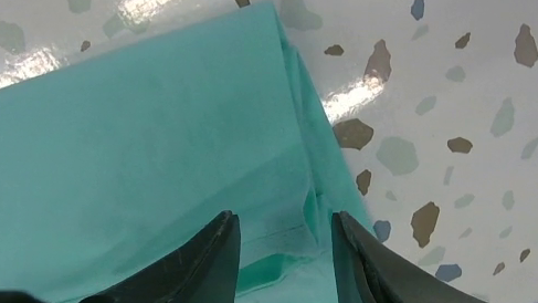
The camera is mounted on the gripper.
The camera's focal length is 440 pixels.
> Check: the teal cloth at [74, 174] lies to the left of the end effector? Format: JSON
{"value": true}
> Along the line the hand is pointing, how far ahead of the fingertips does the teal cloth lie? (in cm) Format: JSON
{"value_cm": 4.5}
